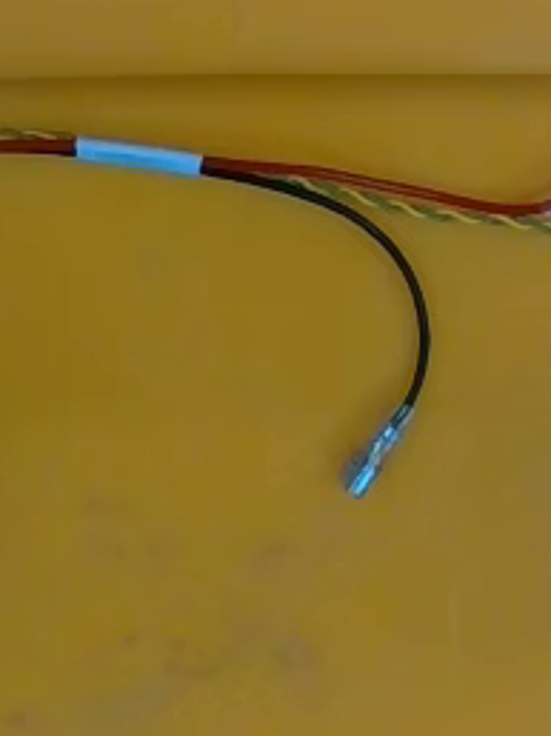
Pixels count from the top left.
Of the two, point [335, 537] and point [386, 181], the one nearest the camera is point [386, 181].
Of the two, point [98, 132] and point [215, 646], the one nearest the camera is point [98, 132].
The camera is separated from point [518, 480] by 241 millimetres.
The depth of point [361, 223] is 213 millimetres.
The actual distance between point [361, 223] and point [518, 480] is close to 68 millimetres.
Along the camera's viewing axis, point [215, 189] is 210 millimetres out.
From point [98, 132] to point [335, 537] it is 100 millimetres.
